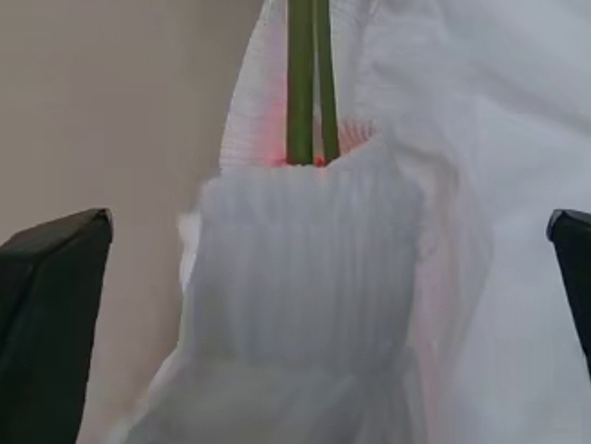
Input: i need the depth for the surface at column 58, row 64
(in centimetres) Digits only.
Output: 27
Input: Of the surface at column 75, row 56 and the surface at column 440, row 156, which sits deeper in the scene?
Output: surface at column 75, row 56
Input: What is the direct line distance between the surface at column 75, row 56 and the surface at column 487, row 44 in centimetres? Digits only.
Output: 15
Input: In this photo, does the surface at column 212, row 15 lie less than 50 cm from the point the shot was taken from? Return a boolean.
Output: True
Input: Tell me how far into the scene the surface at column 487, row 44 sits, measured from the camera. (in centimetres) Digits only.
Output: 24
